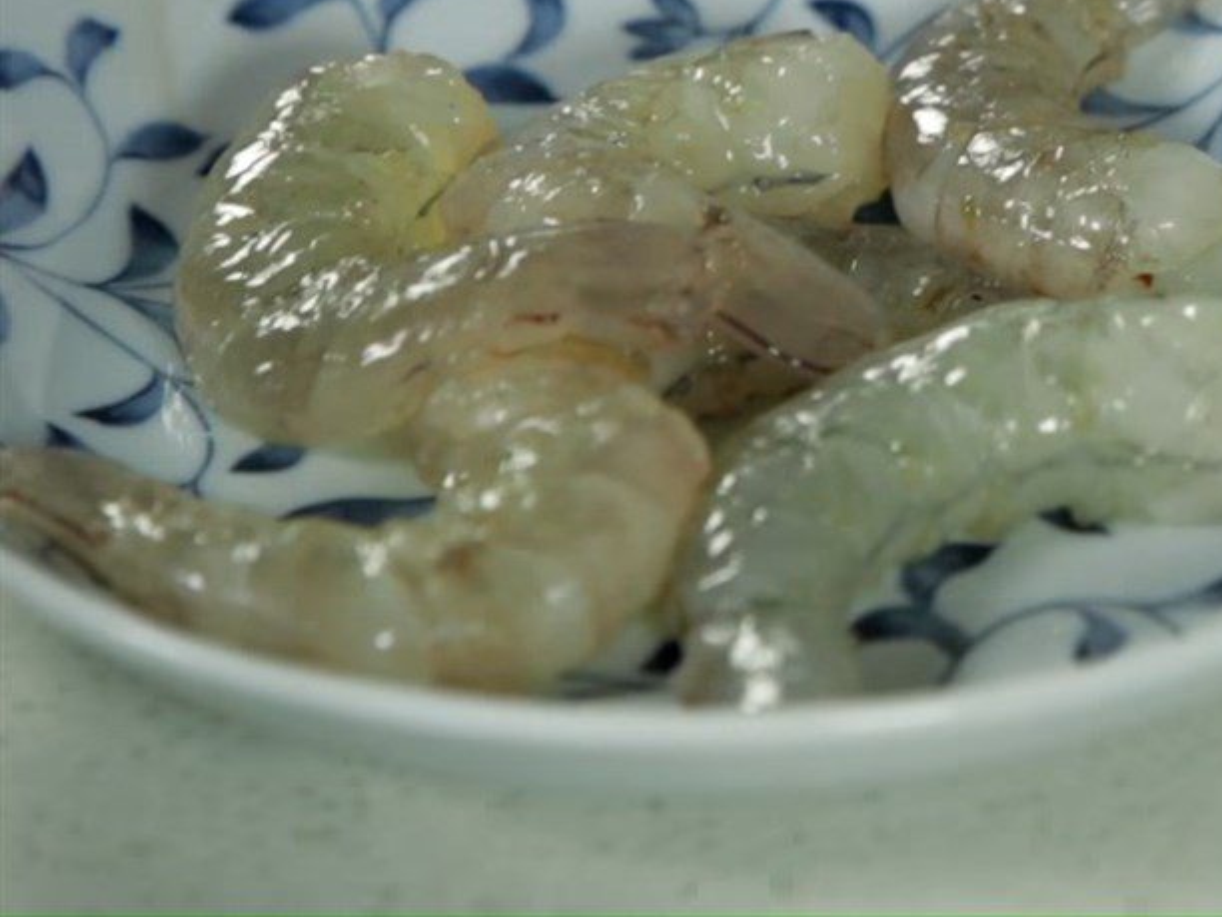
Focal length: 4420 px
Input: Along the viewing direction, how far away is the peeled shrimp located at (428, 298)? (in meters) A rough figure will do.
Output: 0.45
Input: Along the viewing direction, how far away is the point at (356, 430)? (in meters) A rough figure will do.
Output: 0.45
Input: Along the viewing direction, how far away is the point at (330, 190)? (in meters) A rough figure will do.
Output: 0.48
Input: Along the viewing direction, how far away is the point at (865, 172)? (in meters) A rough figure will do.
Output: 0.49
